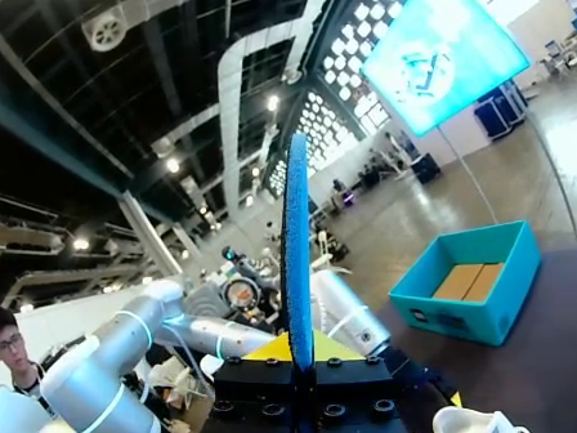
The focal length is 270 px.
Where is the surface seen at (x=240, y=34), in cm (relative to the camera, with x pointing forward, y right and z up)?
(496.8, -112.3, 404.1)

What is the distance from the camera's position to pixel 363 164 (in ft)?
23.885

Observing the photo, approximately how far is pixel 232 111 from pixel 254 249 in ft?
11.936

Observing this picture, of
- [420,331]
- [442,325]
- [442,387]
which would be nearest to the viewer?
[442,387]

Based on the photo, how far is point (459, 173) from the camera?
14.264ft

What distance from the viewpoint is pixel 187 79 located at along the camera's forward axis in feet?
17.261

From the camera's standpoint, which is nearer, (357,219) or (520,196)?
(520,196)

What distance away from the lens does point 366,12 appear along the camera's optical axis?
4.966 meters

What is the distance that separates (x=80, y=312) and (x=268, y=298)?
3.335 meters

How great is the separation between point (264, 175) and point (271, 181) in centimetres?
37.6

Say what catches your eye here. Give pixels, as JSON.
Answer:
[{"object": "insole", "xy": [298, 250]}]

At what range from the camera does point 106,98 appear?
13.782ft

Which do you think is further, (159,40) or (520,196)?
(159,40)

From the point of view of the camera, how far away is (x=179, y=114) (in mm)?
5930

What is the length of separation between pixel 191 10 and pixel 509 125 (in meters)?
6.537

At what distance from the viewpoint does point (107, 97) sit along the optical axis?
4199 millimetres

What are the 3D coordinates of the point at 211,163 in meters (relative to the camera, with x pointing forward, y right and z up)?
(7.659, -2.252, 1.577)

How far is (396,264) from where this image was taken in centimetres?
320.2
